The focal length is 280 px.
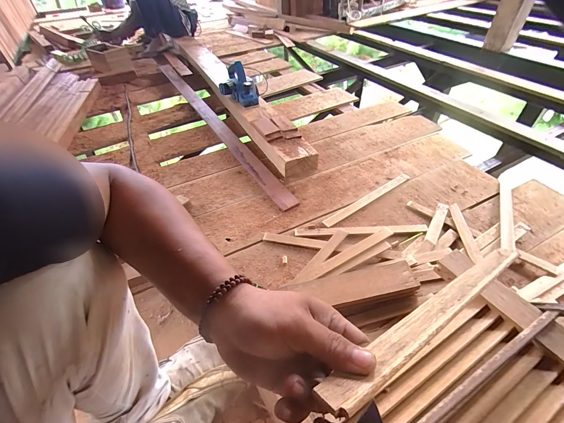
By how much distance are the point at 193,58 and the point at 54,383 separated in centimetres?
193.5

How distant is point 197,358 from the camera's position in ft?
1.81

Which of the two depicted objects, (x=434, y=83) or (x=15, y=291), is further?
(x=434, y=83)

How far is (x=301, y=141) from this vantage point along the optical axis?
1.05 meters

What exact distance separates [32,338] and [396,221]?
0.85 m

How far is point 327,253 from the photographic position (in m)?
0.75

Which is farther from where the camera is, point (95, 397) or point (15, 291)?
point (95, 397)

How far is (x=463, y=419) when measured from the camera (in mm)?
413

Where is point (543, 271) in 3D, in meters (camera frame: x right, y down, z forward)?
(0.666, 0.152, 0.701)

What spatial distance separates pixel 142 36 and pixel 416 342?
2.63m

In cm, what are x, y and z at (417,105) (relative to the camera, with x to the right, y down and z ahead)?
(118.9, -92.8, 242.5)

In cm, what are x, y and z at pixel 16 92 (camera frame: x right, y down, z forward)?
(-144.9, -65.2, 150.5)

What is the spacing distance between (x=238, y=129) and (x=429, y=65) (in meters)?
1.79

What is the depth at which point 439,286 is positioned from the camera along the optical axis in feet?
2.10

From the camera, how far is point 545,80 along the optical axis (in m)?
1.74

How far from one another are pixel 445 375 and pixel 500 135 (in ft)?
3.81

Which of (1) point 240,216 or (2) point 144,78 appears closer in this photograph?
(1) point 240,216

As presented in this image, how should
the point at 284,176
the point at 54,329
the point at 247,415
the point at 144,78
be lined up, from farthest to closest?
the point at 144,78 → the point at 284,176 → the point at 247,415 → the point at 54,329

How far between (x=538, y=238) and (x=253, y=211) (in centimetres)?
84.0

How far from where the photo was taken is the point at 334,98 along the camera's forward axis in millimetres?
1461

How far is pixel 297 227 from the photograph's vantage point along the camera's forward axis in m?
0.84

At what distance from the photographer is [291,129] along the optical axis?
108.7 centimetres

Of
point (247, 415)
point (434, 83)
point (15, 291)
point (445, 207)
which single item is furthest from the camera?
point (434, 83)
